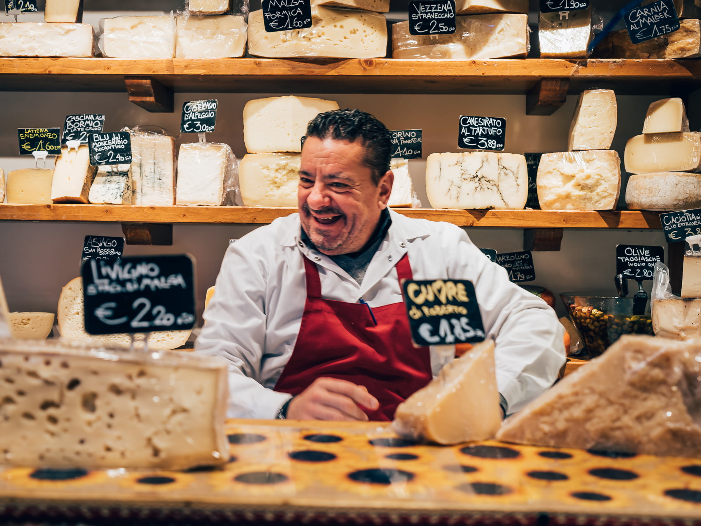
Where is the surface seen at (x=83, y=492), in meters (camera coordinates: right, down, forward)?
(-0.32, 0.28, 0.65)

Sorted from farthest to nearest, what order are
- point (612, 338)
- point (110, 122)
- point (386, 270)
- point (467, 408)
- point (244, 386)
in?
1. point (110, 122)
2. point (612, 338)
3. point (386, 270)
4. point (244, 386)
5. point (467, 408)

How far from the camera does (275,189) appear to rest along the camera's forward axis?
236 centimetres

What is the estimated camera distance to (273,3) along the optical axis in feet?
7.14

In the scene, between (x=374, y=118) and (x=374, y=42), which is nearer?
(x=374, y=118)

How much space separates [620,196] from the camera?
2650 mm

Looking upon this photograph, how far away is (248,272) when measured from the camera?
5.97 ft

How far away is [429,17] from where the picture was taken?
2.25 meters

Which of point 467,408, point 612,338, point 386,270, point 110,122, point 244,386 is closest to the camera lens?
point 467,408

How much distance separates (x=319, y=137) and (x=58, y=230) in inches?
66.8

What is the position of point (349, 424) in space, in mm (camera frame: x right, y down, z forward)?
(-1, 289, 966)

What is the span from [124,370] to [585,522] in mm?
621

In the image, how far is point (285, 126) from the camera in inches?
91.3

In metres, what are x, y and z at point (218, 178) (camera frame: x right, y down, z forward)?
(-0.58, -0.37, 2.37)

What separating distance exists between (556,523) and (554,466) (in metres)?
0.15

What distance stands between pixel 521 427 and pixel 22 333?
242 centimetres

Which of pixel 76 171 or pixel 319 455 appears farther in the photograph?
pixel 76 171

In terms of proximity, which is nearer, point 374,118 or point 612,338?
point 374,118

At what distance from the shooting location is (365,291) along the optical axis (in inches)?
70.0

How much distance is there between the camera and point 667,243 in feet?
8.75

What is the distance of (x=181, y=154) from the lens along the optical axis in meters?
2.38

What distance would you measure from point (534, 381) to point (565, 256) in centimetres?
131

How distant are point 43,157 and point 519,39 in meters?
2.18
